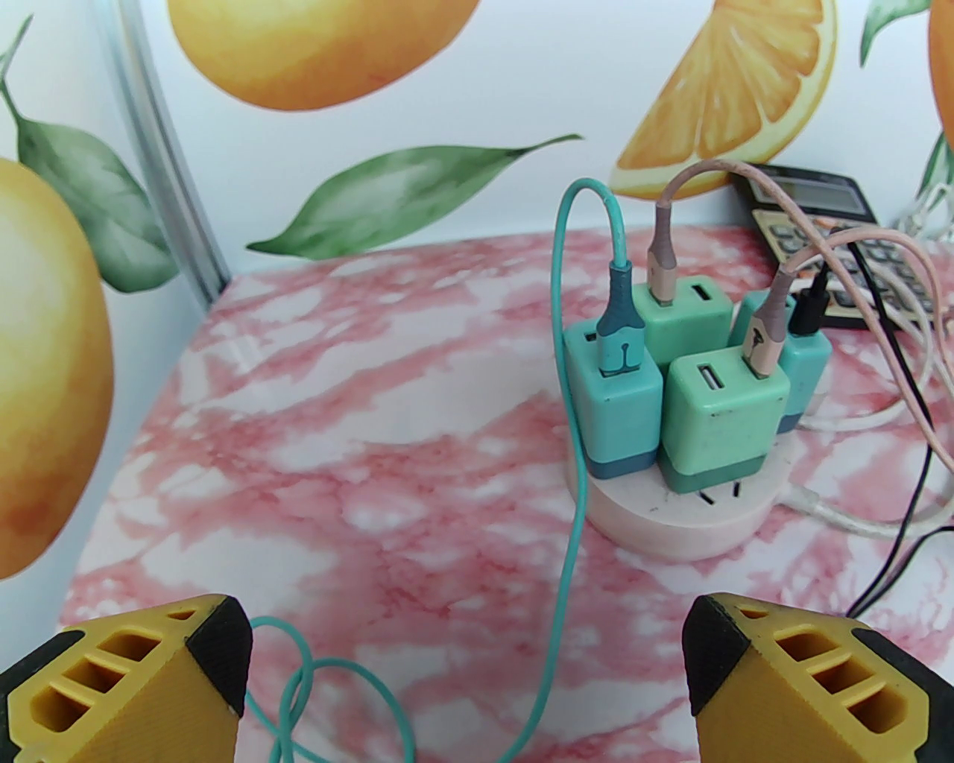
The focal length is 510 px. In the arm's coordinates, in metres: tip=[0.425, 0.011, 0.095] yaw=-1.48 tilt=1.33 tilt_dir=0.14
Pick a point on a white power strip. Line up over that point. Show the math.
White power strip: at (634, 510)
Spot straight below the gripper: (487, 701)
Gap right in the picture: about 0.060 m
Gap up in the picture: about 0.056 m
Picture right, in the arm's axes = (cos(yaw), sin(yaw)) = (cos(-1.48), sin(-1.48)) = (0.091, -0.996)
Picture up, in the arm's axes = (-sin(yaw), cos(yaw)) = (0.996, 0.091)
Move = gap right * picture right + gap up * picture up = 0.060 * (0.091, -0.996) + 0.056 * (0.996, 0.091) = (0.061, -0.055) m
New position = tip + move = (0.425, 0.011) + (0.061, -0.055) = (0.486, -0.044) m
Distance to move = sqrt(0.061^2 + (-0.055)^2) = 0.082 m
Already lined up (within 0.02 m)? 0.082 >= 0.02, so no
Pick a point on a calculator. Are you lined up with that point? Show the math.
Calculator: at (832, 200)
Spot straight below the gripper: (487, 701)
Gap right in the picture: about 0.331 m
Gap up in the picture: about 0.292 m
Picture right, in the arm's axes = (cos(yaw), sin(yaw)) = (cos(-1.48), sin(-1.48)) = (0.091, -0.996)
Picture up, in the arm's axes = (-sin(yaw), cos(yaw)) = (0.996, 0.091)
Move = gap right * picture right + gap up * picture up = 0.331 * (0.091, -0.996) + 0.292 * (0.996, 0.091) = (0.321, -0.303) m
New position = tip + move = (0.425, 0.011) + (0.321, -0.303) = (0.746, -0.292) m
Distance to move = sqrt(0.321^2 + (-0.303)^2) = 0.441 m
Lined up (within 0.02 m)? 0.441 >= 0.02, so no
